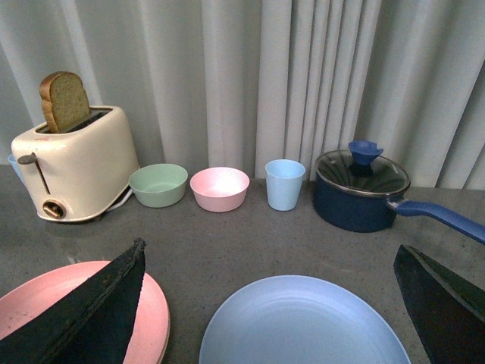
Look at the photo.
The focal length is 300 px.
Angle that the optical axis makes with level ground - 30°
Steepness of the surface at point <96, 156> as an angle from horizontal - 87°
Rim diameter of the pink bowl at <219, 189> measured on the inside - 106mm
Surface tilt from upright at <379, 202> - 3°
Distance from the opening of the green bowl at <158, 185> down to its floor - 36mm
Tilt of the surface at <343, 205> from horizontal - 85°
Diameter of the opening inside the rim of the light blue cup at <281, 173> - 73mm
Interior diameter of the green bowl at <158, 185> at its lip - 111mm
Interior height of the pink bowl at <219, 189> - 40mm
